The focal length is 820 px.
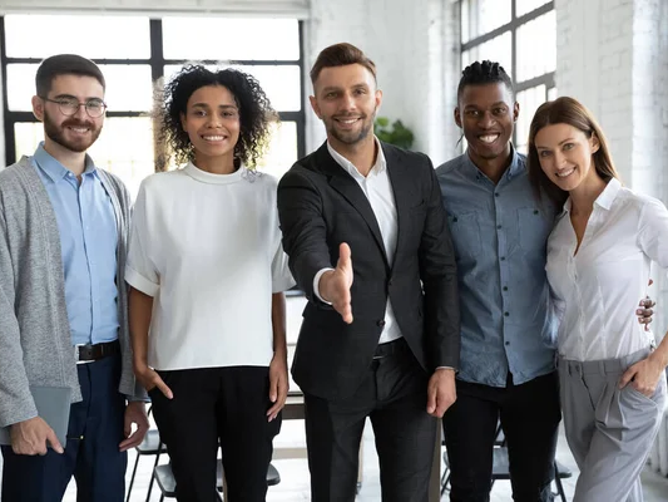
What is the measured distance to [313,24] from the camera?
8753mm

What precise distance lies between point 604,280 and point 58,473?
1.61 m

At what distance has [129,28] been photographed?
879 centimetres

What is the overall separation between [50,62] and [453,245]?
4.22 ft

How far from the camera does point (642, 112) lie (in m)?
4.41

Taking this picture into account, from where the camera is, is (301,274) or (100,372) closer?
(301,274)

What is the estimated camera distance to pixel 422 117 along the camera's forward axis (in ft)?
26.8

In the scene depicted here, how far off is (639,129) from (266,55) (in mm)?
5504

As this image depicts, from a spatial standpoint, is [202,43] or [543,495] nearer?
[543,495]

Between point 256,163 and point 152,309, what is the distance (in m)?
0.54

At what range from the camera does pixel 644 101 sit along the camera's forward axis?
173 inches

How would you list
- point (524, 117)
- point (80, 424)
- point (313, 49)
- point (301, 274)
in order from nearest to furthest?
point (301, 274) < point (80, 424) < point (524, 117) < point (313, 49)

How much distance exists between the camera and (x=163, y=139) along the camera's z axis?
2.49m

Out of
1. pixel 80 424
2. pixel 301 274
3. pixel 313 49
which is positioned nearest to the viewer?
pixel 301 274

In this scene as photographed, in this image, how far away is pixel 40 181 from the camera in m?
2.30

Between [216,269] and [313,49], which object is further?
[313,49]

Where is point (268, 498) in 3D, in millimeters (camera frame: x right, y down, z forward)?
(-338, 1286, 4238)

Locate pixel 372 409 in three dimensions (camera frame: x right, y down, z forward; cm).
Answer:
(11, 43, 224)

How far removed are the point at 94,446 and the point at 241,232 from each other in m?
0.76

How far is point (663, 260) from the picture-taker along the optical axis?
221 centimetres

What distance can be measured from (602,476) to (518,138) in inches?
191

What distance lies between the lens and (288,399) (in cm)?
322

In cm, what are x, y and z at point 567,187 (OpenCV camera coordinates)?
(67, -18, 233)
